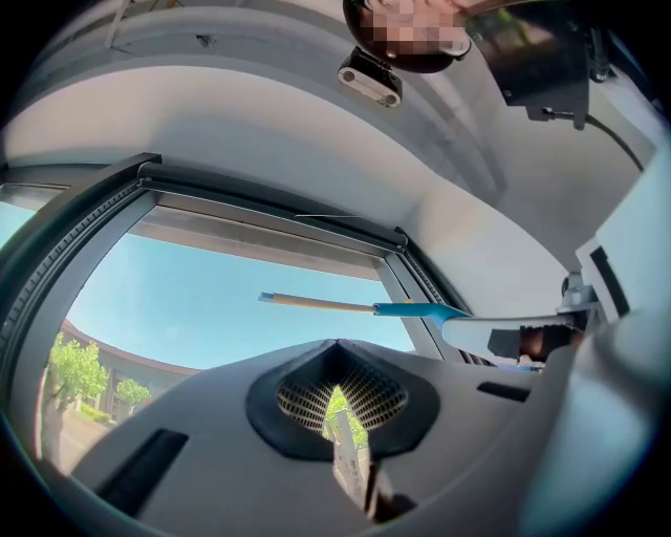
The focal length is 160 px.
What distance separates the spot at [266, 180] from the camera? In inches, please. 15.9 inches
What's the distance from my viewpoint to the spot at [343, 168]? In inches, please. 16.8 inches
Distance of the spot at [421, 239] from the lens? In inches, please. 21.2 inches
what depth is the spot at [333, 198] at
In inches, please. 19.3 inches
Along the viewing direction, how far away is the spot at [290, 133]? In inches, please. 13.0 inches
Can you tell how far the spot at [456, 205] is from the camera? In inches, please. 16.7 inches
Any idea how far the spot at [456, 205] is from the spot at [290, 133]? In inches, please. 21.1 inches
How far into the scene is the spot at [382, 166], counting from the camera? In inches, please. 17.3 inches
